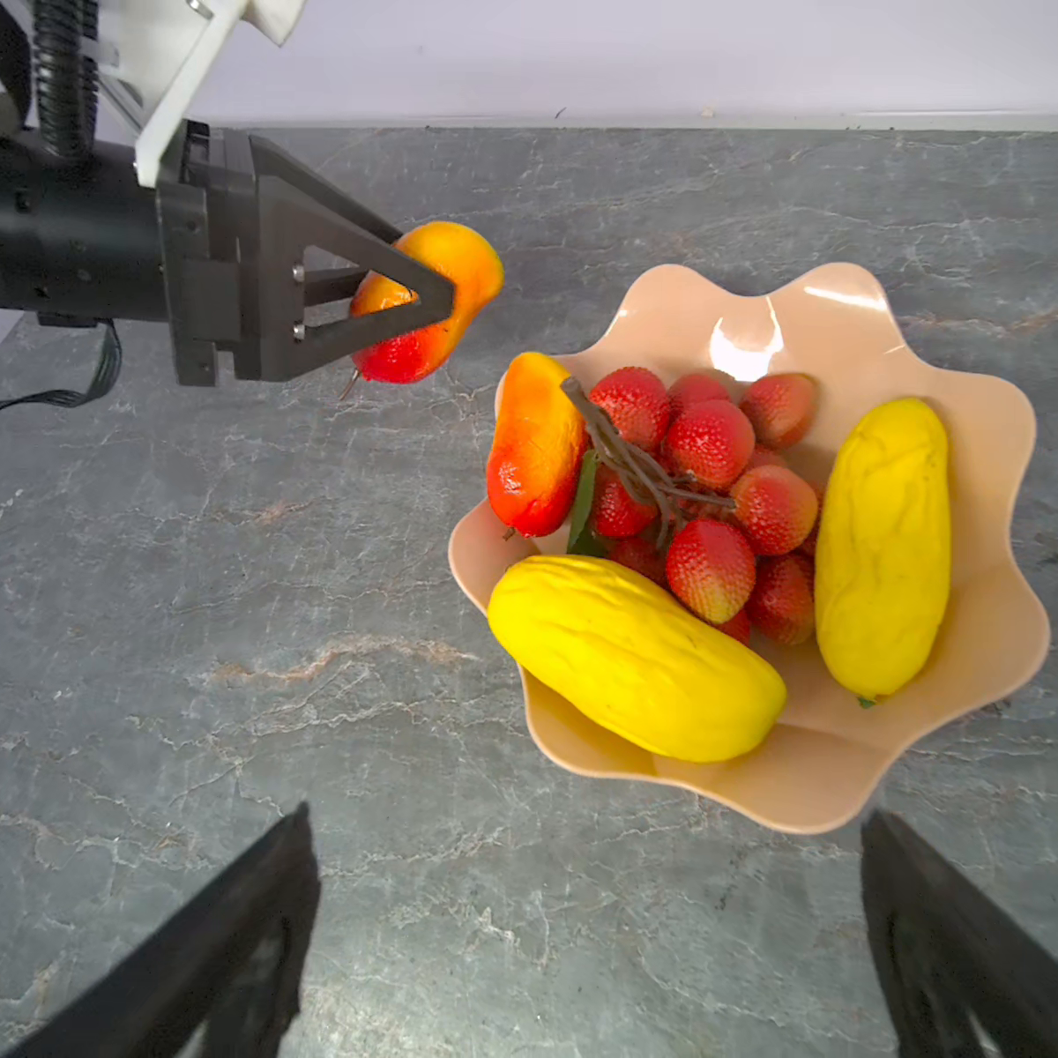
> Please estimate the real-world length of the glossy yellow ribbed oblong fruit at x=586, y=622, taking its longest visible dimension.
about 11.6 cm
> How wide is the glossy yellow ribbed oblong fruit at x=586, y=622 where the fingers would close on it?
about 5.3 cm
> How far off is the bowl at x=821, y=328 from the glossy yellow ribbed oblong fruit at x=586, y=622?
about 18.9 cm
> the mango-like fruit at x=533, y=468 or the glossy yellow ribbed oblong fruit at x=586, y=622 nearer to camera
the glossy yellow ribbed oblong fruit
